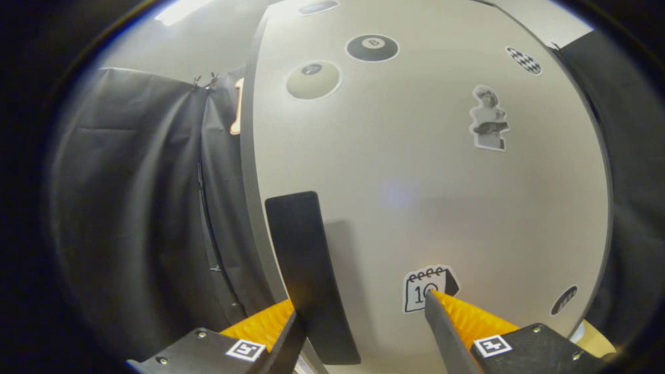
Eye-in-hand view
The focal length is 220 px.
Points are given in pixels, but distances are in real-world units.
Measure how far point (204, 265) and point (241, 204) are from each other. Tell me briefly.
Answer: Looks like 30.9cm.
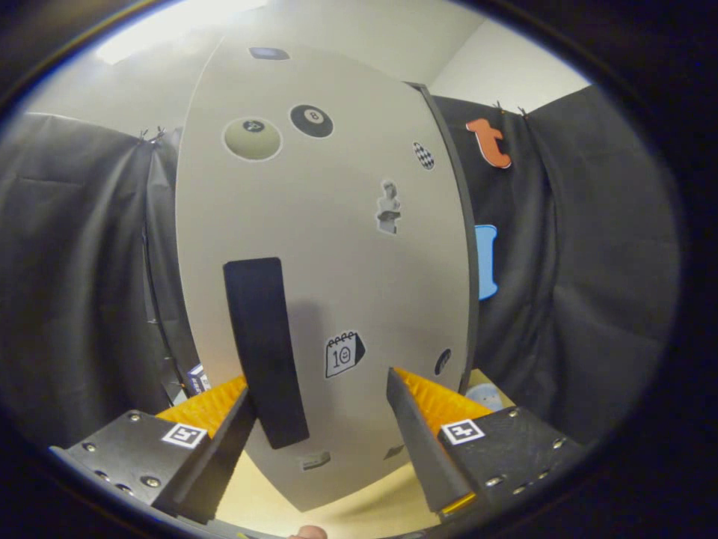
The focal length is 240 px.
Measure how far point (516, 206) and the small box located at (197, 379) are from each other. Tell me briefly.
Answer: Looks like 139.3cm.
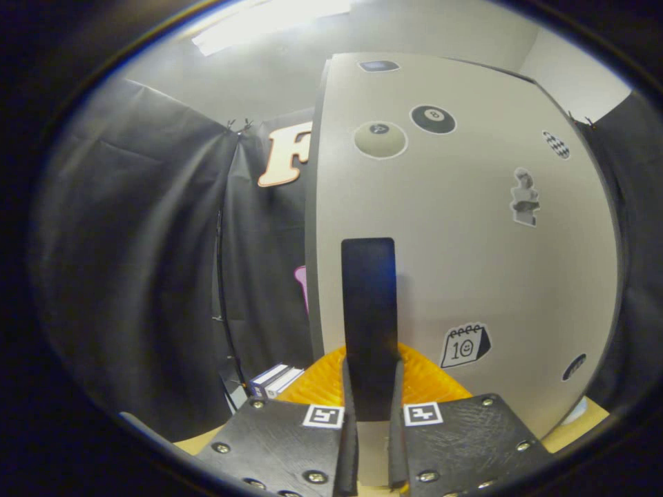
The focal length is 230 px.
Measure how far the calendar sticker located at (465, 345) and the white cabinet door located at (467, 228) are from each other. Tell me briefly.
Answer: Looks like 10.9cm.
